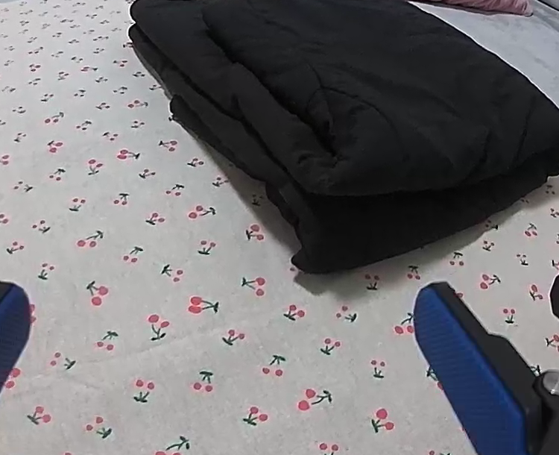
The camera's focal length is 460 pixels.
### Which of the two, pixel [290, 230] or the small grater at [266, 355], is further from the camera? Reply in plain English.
I don't see a small grater.

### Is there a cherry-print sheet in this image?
Yes

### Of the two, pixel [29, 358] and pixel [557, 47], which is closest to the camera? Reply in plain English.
Pixel [29, 358] is closer.

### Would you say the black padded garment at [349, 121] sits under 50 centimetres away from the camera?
Yes

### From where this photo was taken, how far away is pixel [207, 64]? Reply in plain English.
It's about 32.8 centimetres away.

